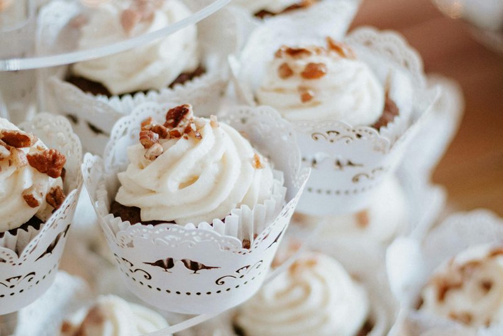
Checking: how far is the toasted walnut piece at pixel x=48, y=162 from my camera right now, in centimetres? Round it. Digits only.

36

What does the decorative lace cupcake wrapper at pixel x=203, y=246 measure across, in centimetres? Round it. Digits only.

8

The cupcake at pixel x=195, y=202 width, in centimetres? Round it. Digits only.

7

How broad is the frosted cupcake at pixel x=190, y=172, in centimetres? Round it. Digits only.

6

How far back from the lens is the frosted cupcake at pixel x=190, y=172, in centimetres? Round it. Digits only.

37

